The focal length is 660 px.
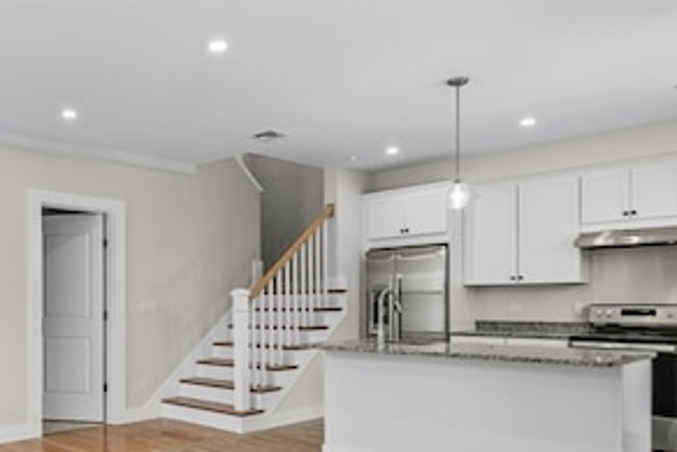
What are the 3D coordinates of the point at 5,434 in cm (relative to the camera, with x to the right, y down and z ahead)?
(-273, 171, 484)

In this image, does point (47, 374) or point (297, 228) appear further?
point (297, 228)

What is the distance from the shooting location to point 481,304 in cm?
694

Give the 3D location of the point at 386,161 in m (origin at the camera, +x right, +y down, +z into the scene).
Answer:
(0.41, -0.63, 7.20)

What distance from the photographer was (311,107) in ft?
16.8

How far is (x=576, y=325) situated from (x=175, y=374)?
3.75 metres

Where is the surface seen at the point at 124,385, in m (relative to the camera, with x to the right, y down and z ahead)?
(-2.04, 1.52, 5.90)

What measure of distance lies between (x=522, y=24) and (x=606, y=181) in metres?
2.78

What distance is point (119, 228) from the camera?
600 cm

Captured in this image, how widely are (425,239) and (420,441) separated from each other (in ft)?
10.1

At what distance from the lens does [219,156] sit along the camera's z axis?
651 cm

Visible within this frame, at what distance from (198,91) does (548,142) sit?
3480mm

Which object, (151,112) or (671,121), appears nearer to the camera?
(151,112)

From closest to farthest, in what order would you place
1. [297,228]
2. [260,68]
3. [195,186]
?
1. [260,68]
2. [195,186]
3. [297,228]

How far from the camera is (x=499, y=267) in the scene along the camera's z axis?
6715 millimetres

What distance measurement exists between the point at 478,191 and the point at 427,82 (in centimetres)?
239

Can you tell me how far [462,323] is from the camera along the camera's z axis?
6.97 metres

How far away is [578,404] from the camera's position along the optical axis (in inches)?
150

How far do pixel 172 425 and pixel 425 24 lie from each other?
4054 mm

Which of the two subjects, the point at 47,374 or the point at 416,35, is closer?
the point at 416,35

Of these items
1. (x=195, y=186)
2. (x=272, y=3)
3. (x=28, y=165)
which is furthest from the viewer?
(x=195, y=186)

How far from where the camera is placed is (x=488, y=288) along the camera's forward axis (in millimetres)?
6946

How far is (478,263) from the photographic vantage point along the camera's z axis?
683 cm
